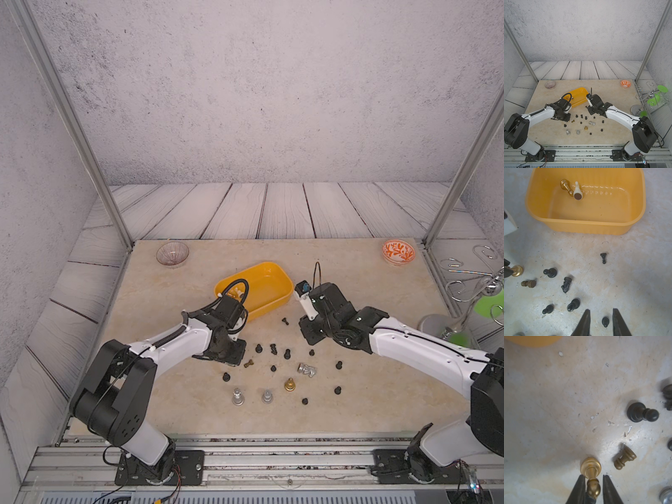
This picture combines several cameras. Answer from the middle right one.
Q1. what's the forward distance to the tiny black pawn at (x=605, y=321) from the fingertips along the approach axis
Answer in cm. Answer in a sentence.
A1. Along where the gripper points, the separation between its tips and the tiny black pawn at (x=605, y=321) is 5.3 cm.

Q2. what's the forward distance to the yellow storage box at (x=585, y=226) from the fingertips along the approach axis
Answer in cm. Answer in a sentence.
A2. Along where the gripper points, the separation between its tips and the yellow storage box at (x=585, y=226) is 13.5 cm.

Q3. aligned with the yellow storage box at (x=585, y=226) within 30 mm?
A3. no

